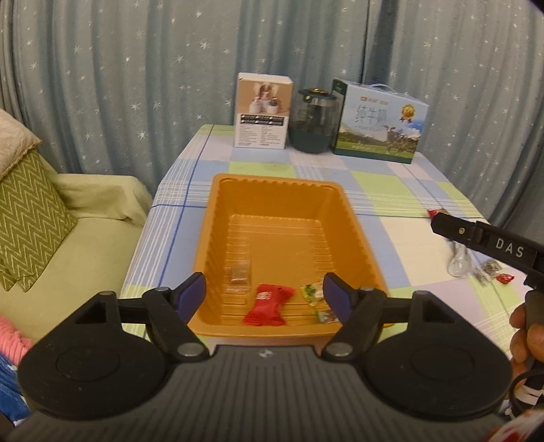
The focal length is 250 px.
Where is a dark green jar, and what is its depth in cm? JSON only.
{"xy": [314, 125], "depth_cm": 62.1}
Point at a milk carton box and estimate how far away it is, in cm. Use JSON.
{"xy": [377, 125], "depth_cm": 62.6}
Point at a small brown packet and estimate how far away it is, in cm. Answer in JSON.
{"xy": [238, 275], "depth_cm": 32.2}
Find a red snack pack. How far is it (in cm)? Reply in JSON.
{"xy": [267, 304], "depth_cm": 27.8}
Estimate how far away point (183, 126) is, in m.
0.838
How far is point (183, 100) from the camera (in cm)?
77.6
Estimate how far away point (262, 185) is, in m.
0.410
